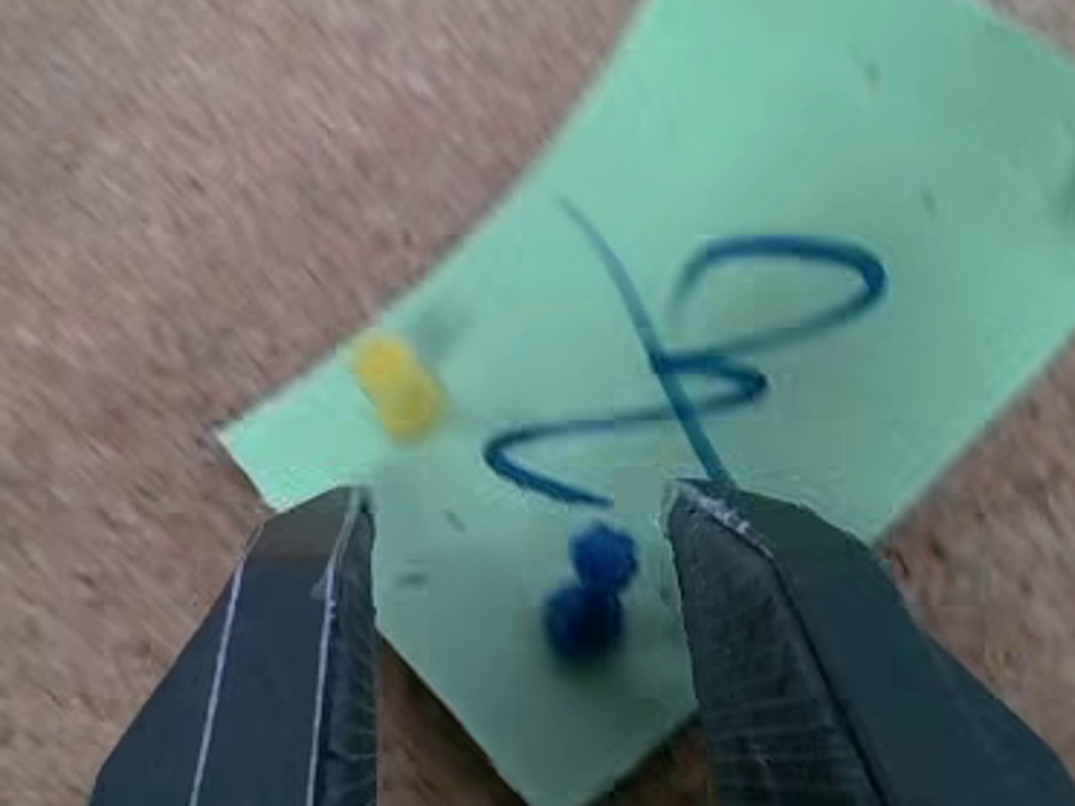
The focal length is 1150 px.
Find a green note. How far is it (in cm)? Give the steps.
Location: (888, 178)
Endpoints: (517, 190), (898, 516)
Apparent size = √((898 - 517)² + (516 - 190)²) = 501 px
Physical size ≈ 5.4 cm
Depth = focal length · physical size / apparent size = 1150 · 5.4 / 501 = 12.4 cm
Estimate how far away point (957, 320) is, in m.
0.113
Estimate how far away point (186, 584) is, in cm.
11.2
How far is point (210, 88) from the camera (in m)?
0.145
